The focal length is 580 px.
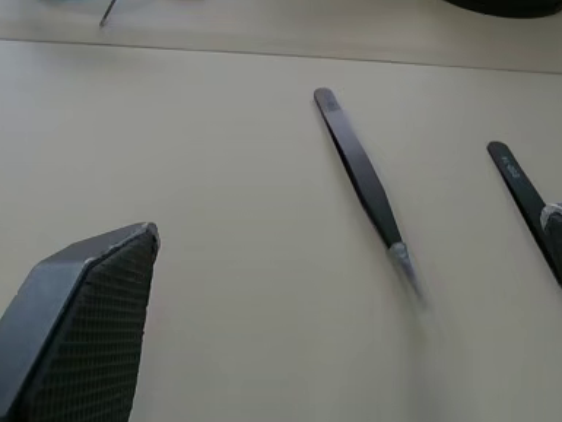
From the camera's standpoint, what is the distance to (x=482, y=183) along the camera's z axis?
0.219 m

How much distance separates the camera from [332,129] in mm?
235

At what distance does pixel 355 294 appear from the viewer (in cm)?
18.1

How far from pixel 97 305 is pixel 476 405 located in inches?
4.68

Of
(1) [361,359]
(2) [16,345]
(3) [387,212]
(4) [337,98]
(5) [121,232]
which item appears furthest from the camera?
(4) [337,98]

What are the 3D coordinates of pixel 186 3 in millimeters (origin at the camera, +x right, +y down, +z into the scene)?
(-53, -116, 315)

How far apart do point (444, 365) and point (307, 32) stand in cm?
19.4

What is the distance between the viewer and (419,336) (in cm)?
17.1

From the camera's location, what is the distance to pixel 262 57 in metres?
0.278

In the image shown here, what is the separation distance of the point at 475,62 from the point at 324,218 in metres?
0.138

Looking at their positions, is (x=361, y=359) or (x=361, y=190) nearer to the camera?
(x=361, y=359)

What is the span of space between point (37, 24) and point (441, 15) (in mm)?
221

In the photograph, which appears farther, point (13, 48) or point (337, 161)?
point (13, 48)

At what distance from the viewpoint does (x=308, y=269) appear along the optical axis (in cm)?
18.8

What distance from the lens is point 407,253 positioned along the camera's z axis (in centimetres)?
19.1

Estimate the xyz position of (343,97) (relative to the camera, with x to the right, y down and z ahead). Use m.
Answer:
(0.028, -0.051, 0.256)

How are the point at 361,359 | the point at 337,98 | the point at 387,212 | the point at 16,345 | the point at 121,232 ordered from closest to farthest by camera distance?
the point at 16,345 < the point at 121,232 < the point at 361,359 < the point at 387,212 < the point at 337,98

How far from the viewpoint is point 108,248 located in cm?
8.4

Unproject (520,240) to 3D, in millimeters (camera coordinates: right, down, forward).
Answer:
(84, 10, 199)

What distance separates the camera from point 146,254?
99 millimetres

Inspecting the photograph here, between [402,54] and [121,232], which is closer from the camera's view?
[121,232]

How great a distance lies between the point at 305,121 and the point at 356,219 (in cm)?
5.9

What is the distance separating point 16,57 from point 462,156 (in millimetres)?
210
